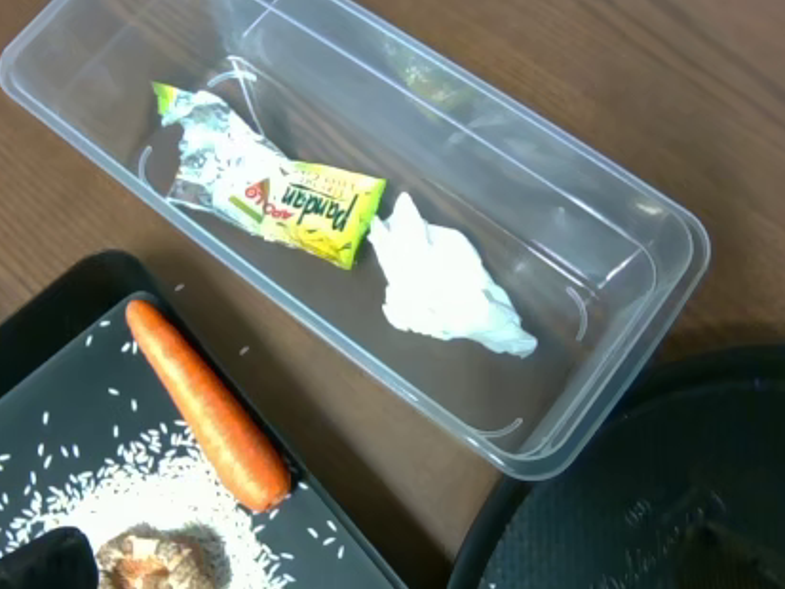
Q: Say whether the arm needs to shift left or right to align with the carrot at 240,453. Answer in JSON.
A: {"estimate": "left"}
Q: Along the approach vector, what's the offset from the TCP to the white tissue at 447,303? Report lengths in centimetres. Answer in JSON.
A: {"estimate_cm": 22.0}
Q: Which way, and how far, should the hand shift sideways to be centered on the white tissue at 447,303? Report lengths in centimetres. Answer in JSON. Use signs: + is left.
A: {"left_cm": -3.1}
Q: Could you estimate how far the carrot at 240,453 is from the camera? Report lengths in centimetres. Answer in JSON.
A: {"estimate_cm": 31.0}
